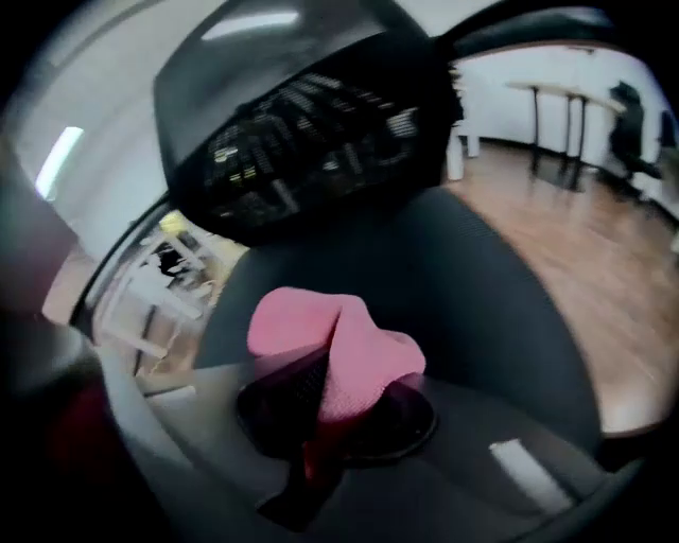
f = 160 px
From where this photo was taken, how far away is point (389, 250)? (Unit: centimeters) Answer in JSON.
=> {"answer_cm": 17}
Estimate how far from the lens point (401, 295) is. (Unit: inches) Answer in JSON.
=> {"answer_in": 5}
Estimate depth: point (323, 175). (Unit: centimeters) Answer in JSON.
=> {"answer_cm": 20}
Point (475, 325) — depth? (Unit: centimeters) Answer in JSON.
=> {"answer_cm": 9}
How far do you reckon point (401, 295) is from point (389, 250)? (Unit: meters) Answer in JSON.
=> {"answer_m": 0.05}
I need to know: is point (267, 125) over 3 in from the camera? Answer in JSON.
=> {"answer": true}
